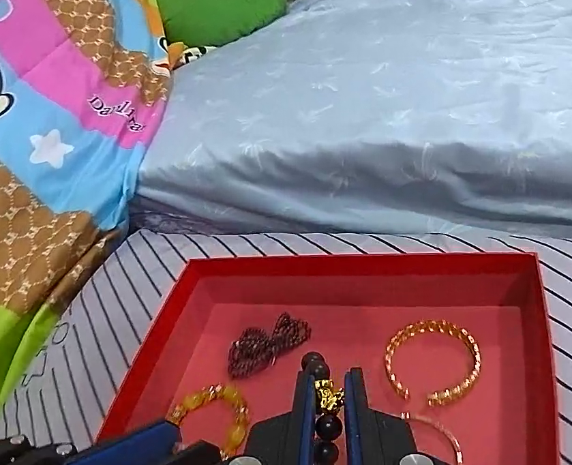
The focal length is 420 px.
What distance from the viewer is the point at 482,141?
13.36 inches

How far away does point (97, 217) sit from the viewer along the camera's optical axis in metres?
0.47

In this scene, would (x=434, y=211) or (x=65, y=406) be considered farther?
(x=434, y=211)

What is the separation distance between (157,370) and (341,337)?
0.408ft

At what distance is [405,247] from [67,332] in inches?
12.73

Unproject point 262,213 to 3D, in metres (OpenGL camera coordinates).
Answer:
(-0.026, 0.021, -0.465)

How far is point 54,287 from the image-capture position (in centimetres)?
42.0

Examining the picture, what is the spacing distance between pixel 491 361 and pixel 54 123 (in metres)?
0.57

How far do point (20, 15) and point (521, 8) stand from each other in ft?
2.85

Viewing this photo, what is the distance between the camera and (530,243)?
0.27 meters

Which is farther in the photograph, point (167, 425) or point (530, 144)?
point (530, 144)

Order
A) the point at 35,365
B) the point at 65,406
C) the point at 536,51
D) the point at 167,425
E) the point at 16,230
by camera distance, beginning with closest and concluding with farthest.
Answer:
the point at 167,425 → the point at 65,406 → the point at 35,365 → the point at 16,230 → the point at 536,51

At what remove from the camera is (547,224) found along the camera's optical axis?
339 millimetres

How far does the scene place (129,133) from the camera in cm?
56.4

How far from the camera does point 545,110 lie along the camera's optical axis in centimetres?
35.1

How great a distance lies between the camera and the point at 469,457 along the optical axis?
17.9 cm

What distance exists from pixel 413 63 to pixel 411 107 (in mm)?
143

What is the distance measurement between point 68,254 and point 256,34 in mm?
693

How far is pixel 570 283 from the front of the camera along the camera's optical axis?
0.776 ft

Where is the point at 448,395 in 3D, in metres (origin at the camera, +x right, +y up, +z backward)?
(0.088, -0.088, -0.205)

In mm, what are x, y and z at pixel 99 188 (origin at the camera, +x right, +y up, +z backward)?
(-231, 59, -486)

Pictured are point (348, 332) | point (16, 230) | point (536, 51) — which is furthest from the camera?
point (536, 51)

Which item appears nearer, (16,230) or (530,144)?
(530,144)
